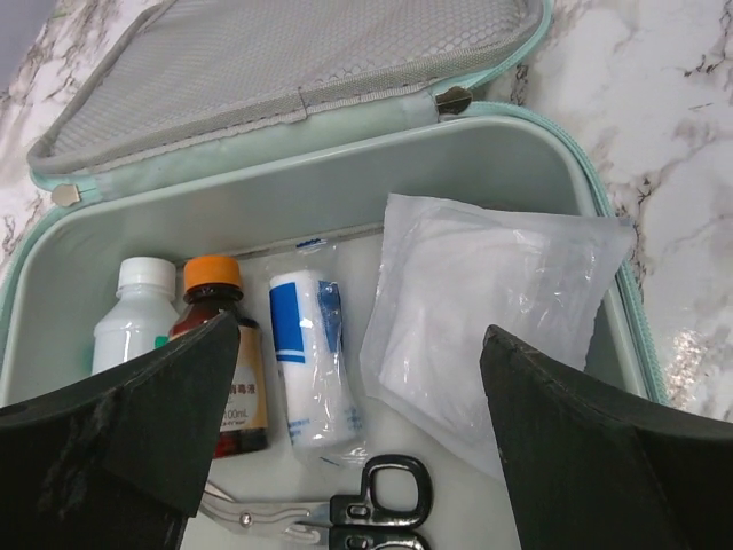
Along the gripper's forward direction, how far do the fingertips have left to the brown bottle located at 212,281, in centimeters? 6.4
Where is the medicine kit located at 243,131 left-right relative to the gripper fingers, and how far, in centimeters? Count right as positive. -4.6
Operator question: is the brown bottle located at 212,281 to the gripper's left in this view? yes
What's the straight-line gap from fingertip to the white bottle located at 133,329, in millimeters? 133
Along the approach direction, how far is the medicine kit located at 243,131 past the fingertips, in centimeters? 8.5
